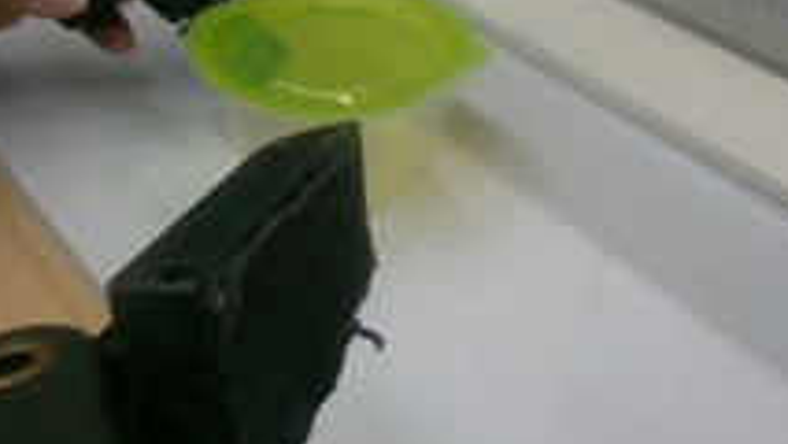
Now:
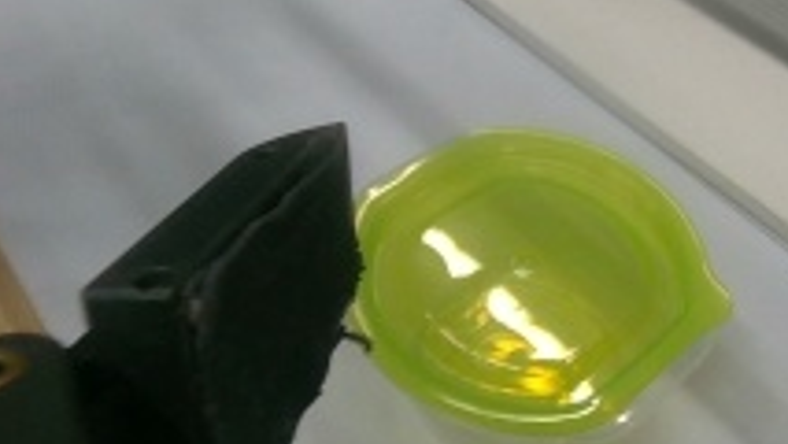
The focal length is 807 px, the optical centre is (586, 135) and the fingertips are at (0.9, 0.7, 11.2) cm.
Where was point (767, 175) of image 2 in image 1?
[717, 127]
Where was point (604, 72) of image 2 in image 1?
[568, 52]
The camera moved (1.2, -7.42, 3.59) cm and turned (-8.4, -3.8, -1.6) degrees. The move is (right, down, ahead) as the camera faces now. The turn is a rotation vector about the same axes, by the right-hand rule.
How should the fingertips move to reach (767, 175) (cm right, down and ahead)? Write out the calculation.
Match in image 1: (717, 127)
Lens distortion: small
With the camera's turn undone = (717, 127) rotated by (8.4, 3.8, 1.6) degrees = (776, 11)
Parallax in y = 11 - 175 = -164 px
Pixels from centre = 11 - 135 = -124 px
Depth = (focal length × move down - pixels from centre × move ahead) / parallax = (807 × (-7.42) - (-124) × 3.59) / (-164) = (-5987.94 - (-445.16)) / (-164) = -5542.78 / (-164) = 33.8 cm
Right of the camera = (x - centre x) × depth / focal length = (767 - 586) × 33.8 / 807 = 7.6 cm
Down from the camera = (y - centre y) × depth / focal length = (175 - 135) × 33.8 / 807 = 1.7 cm
Offset = (right, down, depth) - fingertips = (7.6, 1.7, 33.8) - (0.9, 0.7, 11.2) = (6.7, 1.0, 22.6) cm
Between the fingers? no
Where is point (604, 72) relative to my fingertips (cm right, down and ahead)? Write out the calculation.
Match in image 1: (568, 52)
Lens distortion: small
With the camera's turn undone = (568, 52) rotated by (8.4, 3.8, 1.6) degrees = (626, -70)
Parallax in y = -70 - 72 = -142 px
Pixels from centre = -70 - 135 = -205 px
Depth = (focal length × move down - pixels from centre × move ahead) / parallax = (807 × (-7.42) - (-205) × 3.59) / (-142) = (-5987.94 - (-735.95)) / (-142) = -5251.99 / (-142) = 37.0 cm
Right of the camera = (x - centre x) × depth / focal length = (604 - 586) × 37.0 / 807 = 0.8 cm
Down from the camera = (y - centre y) × depth / focal length = (72 - 135) × 37.0 / 807 = -2.9 cm
Offset = (right, down, depth) - fingertips = (0.8, -2.9, 37.0) - (0.9, 0.7, 11.2) = (-0.1, -3.6, 25.8) cm
Between the fingers? no
